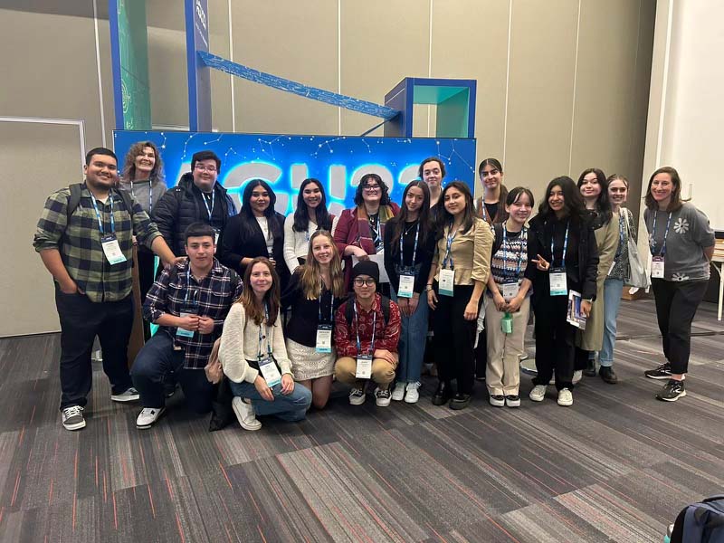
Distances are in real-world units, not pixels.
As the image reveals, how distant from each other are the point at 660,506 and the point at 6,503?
2678 mm

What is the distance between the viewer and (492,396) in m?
2.90

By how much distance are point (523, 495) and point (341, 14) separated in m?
4.91

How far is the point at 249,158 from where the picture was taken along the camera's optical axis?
3.39m

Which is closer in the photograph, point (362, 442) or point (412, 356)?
point (362, 442)

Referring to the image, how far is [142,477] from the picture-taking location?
83.5 inches

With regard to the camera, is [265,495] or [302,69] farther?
[302,69]

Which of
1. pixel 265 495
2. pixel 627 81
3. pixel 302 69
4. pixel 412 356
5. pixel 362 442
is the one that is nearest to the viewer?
pixel 265 495

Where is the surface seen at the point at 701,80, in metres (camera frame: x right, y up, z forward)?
(4.15, 2.32, 5.79)

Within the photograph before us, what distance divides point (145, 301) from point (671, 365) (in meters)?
3.26

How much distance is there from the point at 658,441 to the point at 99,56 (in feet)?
17.1

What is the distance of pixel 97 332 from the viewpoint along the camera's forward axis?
268cm

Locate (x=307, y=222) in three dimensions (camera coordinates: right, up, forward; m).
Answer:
(-0.35, 0.32, 3.06)

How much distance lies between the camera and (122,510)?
1893mm

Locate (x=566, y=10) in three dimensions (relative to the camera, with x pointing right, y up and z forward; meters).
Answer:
(2.60, 3.32, 6.04)

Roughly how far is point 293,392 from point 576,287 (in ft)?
5.72

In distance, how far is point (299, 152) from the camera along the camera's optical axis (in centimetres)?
349

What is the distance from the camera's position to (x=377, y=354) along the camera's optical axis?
2754mm

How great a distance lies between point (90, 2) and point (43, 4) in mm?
364

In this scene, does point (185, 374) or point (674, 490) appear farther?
point (185, 374)

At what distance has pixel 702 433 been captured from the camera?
2.61 m

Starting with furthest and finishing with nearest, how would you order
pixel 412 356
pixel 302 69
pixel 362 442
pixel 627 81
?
pixel 627 81 > pixel 302 69 > pixel 412 356 > pixel 362 442

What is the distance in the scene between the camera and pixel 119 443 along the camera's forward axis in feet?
7.92
